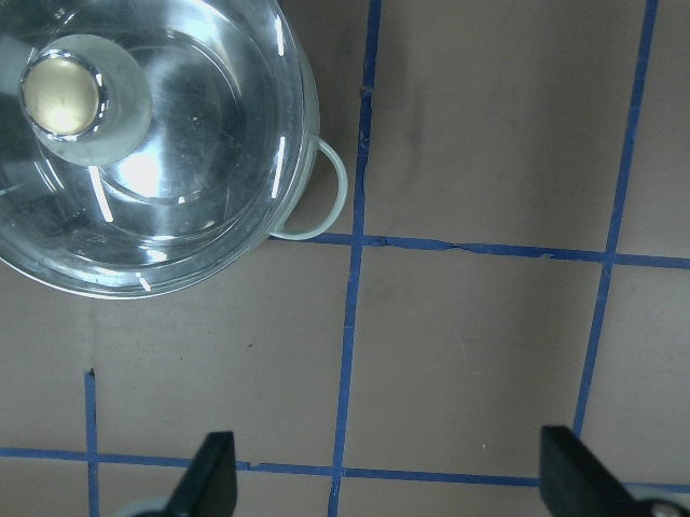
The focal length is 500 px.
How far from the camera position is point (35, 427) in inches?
19.14

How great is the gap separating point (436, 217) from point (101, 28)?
1.009 ft

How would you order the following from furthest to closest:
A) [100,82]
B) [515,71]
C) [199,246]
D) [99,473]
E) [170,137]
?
1. [99,473]
2. [515,71]
3. [170,137]
4. [199,246]
5. [100,82]

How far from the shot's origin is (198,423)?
489 mm

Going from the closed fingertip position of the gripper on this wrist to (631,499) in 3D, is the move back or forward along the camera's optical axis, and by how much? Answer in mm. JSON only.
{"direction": "back", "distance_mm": 49}

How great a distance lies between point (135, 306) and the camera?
0.465m

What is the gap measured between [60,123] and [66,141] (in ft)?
0.034

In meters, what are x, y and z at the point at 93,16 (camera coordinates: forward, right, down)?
(0.363, -0.189, -0.175)

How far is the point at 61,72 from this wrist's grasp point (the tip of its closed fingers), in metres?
0.230

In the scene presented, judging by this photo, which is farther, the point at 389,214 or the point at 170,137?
the point at 389,214

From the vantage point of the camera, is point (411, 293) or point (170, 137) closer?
point (170, 137)

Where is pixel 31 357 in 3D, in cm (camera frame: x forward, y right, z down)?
(47.2, -30.5, 9.7)

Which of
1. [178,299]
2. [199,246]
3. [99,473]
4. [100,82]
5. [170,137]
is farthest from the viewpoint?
[99,473]

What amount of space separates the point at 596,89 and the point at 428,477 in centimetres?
40.2

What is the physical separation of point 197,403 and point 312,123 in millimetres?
307

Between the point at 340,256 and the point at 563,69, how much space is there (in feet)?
0.838

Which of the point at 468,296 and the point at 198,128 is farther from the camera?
the point at 468,296

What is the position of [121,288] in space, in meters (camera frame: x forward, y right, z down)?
(0.339, -0.157, 0.022)

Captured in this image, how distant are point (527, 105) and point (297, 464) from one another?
0.407 meters

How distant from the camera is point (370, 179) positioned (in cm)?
44.7

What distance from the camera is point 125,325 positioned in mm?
468

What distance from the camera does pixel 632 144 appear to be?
0.445m

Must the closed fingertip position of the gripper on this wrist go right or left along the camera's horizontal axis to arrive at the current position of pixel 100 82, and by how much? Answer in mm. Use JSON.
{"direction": "left", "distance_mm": 137}

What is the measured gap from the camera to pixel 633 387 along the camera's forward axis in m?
0.491

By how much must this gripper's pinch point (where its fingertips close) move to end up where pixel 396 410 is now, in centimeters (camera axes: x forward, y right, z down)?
(33.1, 3.3, 9.3)

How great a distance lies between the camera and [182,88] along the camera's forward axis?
0.392 metres

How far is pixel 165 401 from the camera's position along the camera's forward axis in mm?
484
